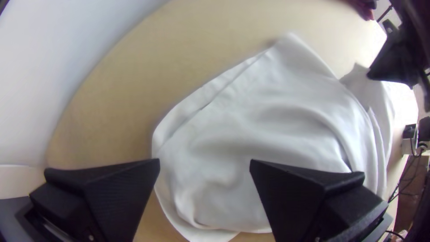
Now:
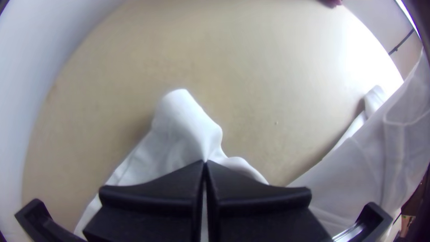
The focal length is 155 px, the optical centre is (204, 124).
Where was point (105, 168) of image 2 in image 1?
[233, 58]
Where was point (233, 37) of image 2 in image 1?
[309, 20]
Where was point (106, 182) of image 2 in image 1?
[232, 67]
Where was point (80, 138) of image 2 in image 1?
[209, 39]
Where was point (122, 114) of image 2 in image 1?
[251, 33]
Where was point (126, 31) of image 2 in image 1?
out of view
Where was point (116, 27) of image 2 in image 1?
out of view
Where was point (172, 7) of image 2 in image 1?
out of view
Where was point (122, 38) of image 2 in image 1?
out of view
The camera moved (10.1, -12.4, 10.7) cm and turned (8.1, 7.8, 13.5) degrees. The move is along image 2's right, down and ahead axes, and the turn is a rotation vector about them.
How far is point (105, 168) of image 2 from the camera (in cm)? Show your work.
Match in image 1: (233, 58)
Lens distortion: too large to triangulate
Estimated depth ≈ 13.9 cm
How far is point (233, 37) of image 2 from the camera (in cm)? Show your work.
Match in image 1: (309, 20)
Lens distortion: too large to triangulate
Estimated depth ≈ 15.9 cm
